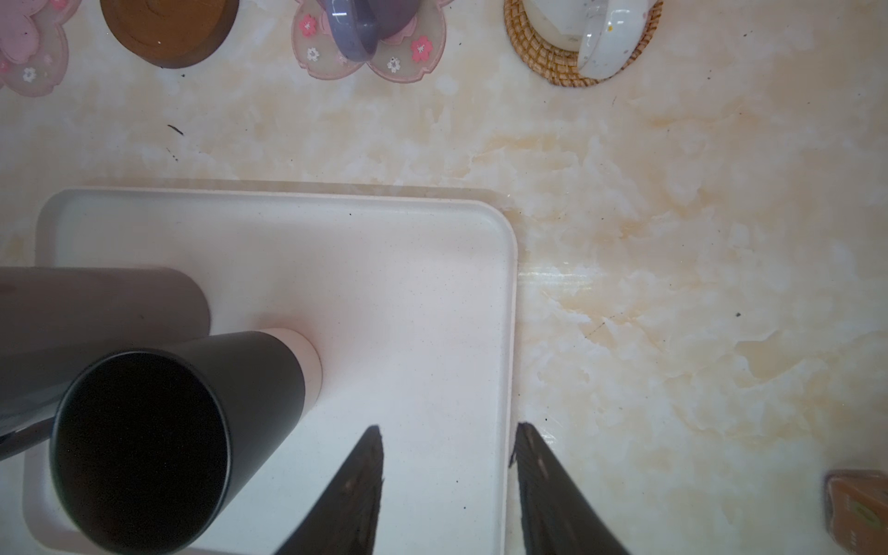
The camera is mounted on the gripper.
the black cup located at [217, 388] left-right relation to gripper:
Left.
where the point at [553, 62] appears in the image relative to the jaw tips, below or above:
Above.
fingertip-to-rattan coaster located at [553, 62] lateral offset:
Right 7.4 cm.
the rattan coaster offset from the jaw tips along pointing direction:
19.5 cm.
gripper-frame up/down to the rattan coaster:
Up 11.1 cm.
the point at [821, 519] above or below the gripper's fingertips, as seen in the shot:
Below.
